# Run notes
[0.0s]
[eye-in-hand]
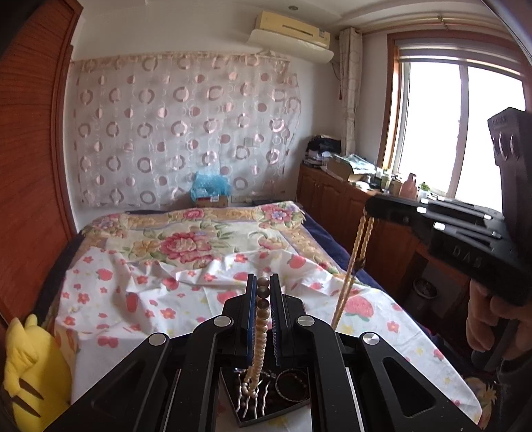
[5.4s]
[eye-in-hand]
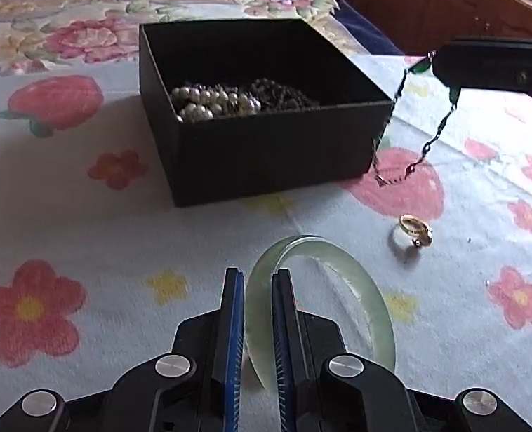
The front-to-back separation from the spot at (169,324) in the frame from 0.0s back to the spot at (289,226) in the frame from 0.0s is 0.77 metres.
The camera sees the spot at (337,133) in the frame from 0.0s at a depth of 2.12 metres.
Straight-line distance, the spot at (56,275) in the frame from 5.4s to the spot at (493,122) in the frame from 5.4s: 0.38 metres.
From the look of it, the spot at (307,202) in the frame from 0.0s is 2.24 metres from the camera.
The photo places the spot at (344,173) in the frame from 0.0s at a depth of 1.69 metres.
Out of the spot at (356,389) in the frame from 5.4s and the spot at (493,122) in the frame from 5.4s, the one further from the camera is the spot at (493,122) in the frame from 5.4s.
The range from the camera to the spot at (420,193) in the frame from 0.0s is 1.31 metres.
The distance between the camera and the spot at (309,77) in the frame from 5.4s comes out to 0.31 metres.
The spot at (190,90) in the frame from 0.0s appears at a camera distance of 1.54 metres.
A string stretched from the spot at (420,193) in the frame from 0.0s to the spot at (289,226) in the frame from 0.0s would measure 1.09 metres.
